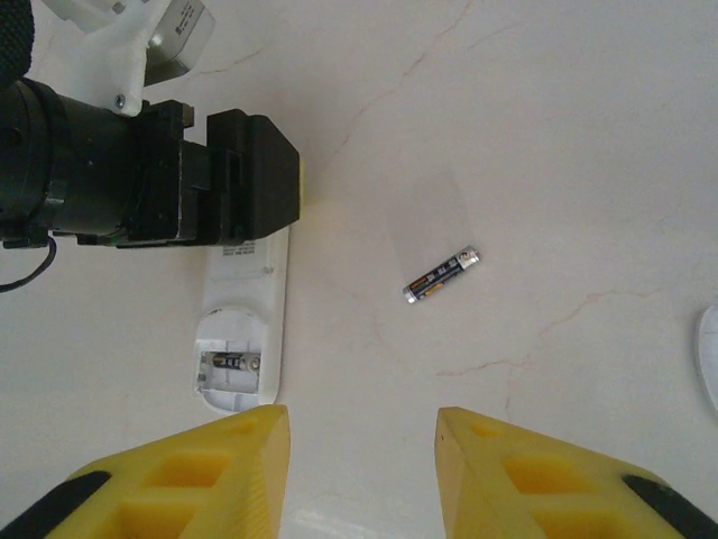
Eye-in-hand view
The gripper lines up with the loose battery by moving to the right.
For the loose battery at (440,275) to end up where the remote control at (249,286) is, the camera-frame move is 106 millimeters to the left, 7 millimeters down and 35 millimeters forward.
